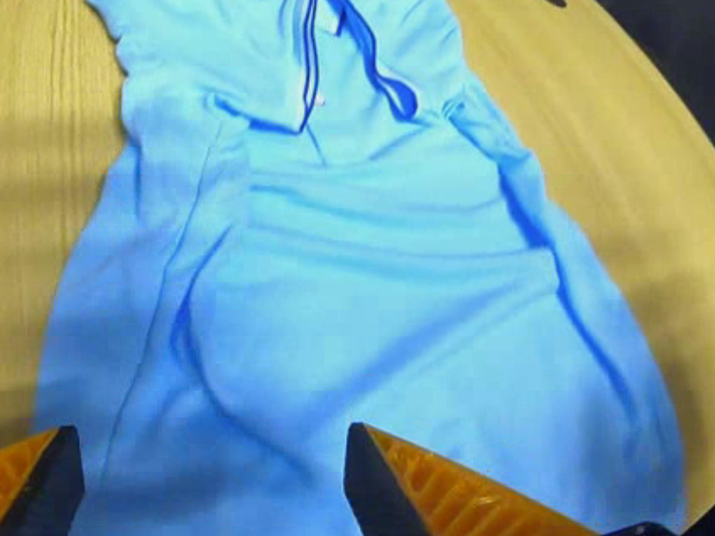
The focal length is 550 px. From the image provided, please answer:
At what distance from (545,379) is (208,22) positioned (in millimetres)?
332

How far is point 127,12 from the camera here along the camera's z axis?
29.1 centimetres

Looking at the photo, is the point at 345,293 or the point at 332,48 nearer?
the point at 345,293

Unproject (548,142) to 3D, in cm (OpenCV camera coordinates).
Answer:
(15.9, -10.8, 40.9)

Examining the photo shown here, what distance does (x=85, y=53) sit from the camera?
281 mm

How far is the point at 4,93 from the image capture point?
0.807 feet

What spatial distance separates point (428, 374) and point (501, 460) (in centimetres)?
6.9

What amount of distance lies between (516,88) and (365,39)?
146 millimetres

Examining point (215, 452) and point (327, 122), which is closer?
point (215, 452)

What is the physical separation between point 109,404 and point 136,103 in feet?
0.57

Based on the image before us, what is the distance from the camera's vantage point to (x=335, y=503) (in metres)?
0.22

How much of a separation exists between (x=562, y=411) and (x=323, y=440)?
15.0 centimetres

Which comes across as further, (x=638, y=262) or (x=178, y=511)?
(x=638, y=262)

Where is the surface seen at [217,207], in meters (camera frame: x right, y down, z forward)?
(-0.067, -0.033, 0.251)

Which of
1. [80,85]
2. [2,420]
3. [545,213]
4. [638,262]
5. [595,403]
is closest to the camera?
[2,420]

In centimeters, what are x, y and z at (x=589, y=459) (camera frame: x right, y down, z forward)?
(14.5, 12.8, 28.6)

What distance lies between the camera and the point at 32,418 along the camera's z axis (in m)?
0.19

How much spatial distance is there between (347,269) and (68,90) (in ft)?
0.65

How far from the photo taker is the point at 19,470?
4.20 inches

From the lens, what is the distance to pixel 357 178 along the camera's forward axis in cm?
30.7

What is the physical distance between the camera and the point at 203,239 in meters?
0.24

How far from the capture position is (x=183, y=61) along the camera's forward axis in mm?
284

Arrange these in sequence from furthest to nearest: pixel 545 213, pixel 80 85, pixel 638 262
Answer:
pixel 638 262 → pixel 545 213 → pixel 80 85
